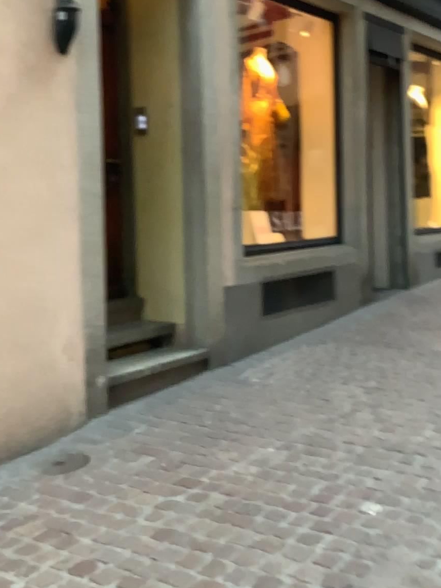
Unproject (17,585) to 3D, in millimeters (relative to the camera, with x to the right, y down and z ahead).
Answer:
(-657, 940, 2820)

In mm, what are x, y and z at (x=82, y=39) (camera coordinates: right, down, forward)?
(-708, -1305, 4155)

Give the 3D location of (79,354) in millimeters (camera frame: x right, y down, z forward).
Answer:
(-735, 312, 4385)

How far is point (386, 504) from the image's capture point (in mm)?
3280

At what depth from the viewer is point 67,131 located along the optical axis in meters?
4.19

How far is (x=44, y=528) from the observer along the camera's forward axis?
325cm

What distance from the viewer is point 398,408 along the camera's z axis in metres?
4.42

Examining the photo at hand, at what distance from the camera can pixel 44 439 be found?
13.7 ft

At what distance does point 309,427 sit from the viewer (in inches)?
166

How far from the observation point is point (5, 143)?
12.8 feet

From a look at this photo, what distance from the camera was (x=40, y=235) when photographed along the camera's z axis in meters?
4.11

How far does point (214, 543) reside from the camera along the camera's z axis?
3038 mm
